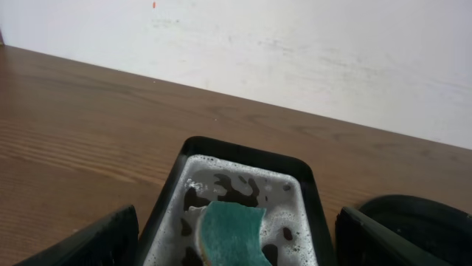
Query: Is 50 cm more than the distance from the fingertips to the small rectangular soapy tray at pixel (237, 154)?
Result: Yes
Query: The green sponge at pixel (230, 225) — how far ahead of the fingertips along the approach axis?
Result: 0.111 m
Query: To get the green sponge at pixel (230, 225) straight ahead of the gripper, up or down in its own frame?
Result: Down
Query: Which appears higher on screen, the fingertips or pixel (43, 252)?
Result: The fingertips
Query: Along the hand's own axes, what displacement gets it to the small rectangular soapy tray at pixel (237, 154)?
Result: Left: 0.001 m; down: 0.112 m; forward: 0.235 m
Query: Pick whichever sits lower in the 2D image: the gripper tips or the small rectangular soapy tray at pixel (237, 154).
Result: The gripper tips
